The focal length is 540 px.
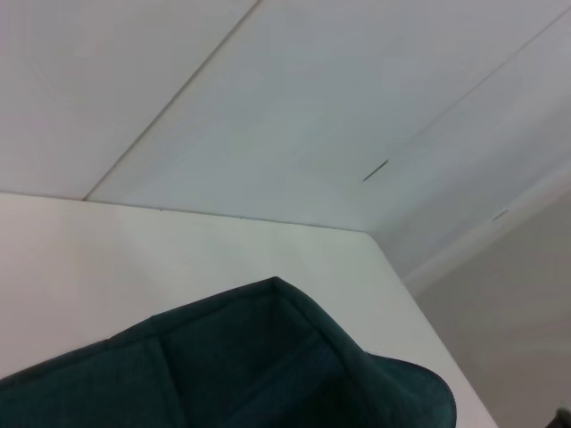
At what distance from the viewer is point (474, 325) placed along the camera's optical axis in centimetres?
149.6

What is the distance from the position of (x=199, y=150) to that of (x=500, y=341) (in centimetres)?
124.2

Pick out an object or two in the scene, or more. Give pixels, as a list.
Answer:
- teal fabric [268,366]

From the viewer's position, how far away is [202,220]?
58.5 cm

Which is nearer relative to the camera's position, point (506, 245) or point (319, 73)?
point (319, 73)

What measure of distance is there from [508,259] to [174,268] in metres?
1.18

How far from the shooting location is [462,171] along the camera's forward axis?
2.886 feet

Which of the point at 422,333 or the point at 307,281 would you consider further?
the point at 422,333

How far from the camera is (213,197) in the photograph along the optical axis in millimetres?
573

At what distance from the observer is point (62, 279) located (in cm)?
40.1

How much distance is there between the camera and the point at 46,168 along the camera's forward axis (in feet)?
1.36

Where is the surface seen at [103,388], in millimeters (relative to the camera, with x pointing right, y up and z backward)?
(-106, -103, -328)

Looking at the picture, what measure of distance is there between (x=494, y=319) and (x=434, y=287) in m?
0.18

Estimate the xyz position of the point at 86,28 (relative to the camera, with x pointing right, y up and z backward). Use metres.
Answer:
(-0.115, 0.112, -0.326)

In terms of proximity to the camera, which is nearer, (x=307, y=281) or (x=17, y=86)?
(x=17, y=86)

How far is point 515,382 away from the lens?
144.4 centimetres

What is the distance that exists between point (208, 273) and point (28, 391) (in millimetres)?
236

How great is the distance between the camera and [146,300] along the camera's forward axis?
17.71 inches
